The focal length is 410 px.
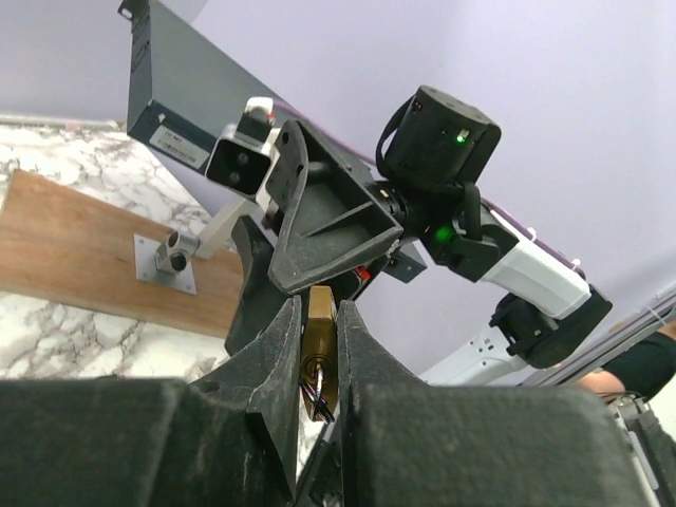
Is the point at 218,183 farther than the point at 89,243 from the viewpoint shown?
No

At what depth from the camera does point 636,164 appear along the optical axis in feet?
2.36

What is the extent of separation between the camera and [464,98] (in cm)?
75.8

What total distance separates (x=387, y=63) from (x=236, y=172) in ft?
1.89

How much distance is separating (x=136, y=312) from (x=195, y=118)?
1.057ft

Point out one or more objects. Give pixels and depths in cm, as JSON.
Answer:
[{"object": "rectangular brass padlock", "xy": [319, 352], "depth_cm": 12.5}]

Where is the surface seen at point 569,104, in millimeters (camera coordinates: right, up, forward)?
(402, 271, 719)

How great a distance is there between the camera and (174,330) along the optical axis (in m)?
0.61

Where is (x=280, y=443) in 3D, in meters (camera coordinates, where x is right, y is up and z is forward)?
(-0.011, -0.034, 0.077)

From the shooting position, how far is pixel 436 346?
0.91 meters

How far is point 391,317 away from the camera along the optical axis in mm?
915

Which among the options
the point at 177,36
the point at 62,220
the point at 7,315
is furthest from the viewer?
the point at 62,220

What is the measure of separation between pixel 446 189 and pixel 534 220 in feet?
1.83

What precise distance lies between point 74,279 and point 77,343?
91mm

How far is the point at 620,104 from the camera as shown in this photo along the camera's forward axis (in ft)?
2.30

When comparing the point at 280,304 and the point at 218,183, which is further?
the point at 218,183

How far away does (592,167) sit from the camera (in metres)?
0.74

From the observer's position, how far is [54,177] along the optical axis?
64.5 centimetres
